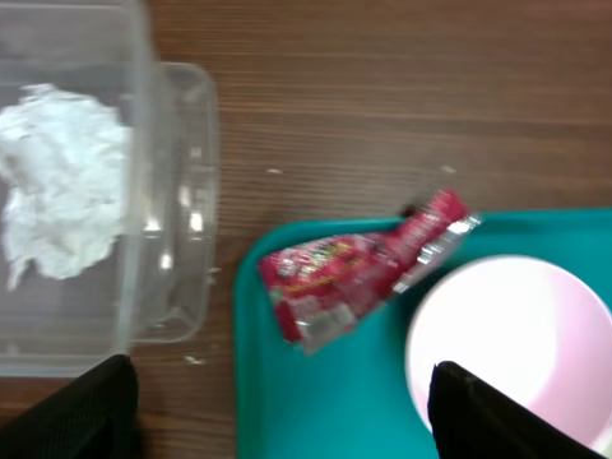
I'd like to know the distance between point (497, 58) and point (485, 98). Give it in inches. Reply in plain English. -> Estimated: 1.2 in.
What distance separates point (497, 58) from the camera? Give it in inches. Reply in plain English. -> About 11.7 in from the camera.
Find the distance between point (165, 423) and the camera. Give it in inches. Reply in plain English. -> Roughly 10.9 in from the viewpoint.
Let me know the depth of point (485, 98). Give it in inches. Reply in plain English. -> 11.6 in, roughly.
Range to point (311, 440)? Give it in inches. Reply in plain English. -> Roughly 10.9 in from the viewpoint.
